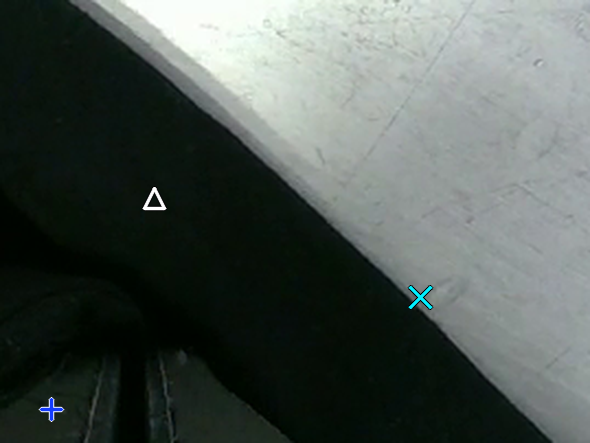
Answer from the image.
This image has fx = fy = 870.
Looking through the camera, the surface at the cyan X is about 0.140 m away.
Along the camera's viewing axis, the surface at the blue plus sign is 0.093 m out.
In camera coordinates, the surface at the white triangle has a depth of 0.123 m.
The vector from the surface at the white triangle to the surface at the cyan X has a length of 0.045 m.
